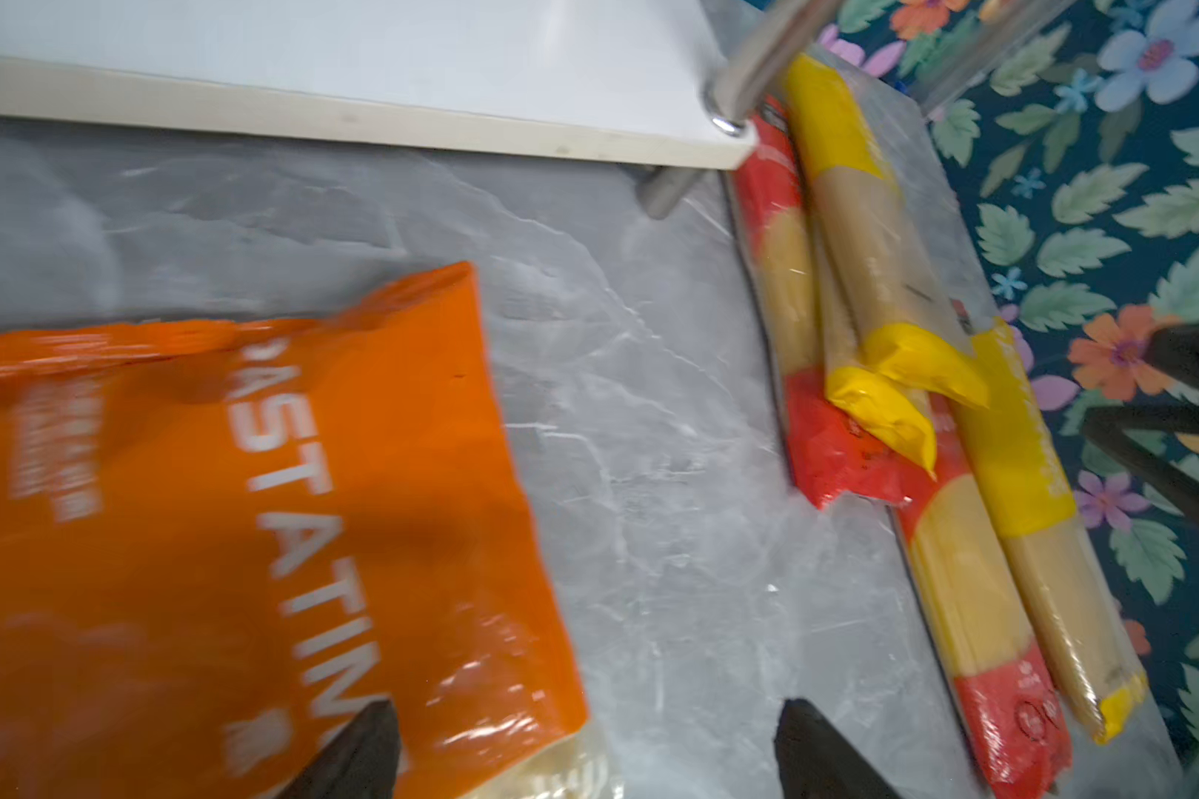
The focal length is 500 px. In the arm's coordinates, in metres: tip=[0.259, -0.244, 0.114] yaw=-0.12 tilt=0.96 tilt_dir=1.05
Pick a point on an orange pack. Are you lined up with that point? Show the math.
Orange pack: at (224, 537)
Spot straight below the gripper: (492, 713)
Gap right in the image ≈ -0.070 m
Gap up in the image ≈ 0.038 m
Image right, in the arm's axes = (cos(yaw), sin(yaw)) = (cos(-0.12), sin(-0.12)) = (0.993, -0.120)
Image up, in the arm's axes = (-sin(yaw), cos(yaw)) = (0.120, 0.993)
Move = gap right * image right + gap up * image up = -0.070 * (0.993, -0.120) + 0.038 * (0.120, 0.993) = (-0.065, 0.046) m
New position = tip + move = (0.259, -0.244) + (-0.065, 0.046) = (0.194, -0.198) m
Length of the move = sqrt((-0.065)^2 + 0.046^2) = 0.080 m
Lined up (within 0.02 m)? 0.080 >= 0.02, so no
